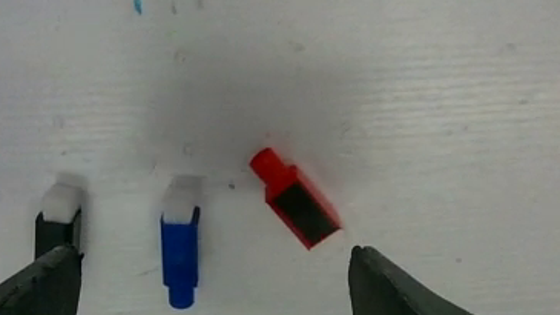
Prompt: Measure how far the blue cap located at [180, 237] is from the gripper's fingertips.
Response: roughly 4.4 cm

